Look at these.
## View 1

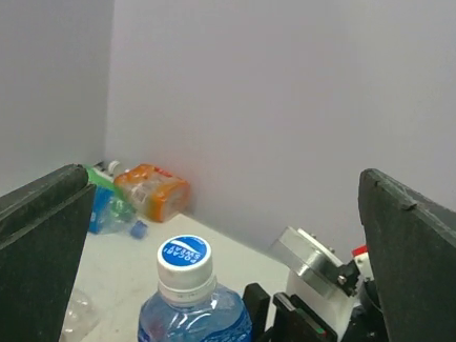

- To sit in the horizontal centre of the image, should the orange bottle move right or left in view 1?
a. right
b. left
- a
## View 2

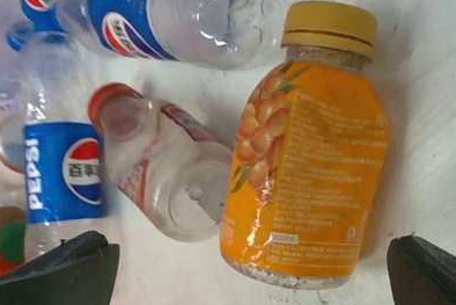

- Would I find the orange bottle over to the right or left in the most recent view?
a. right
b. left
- a
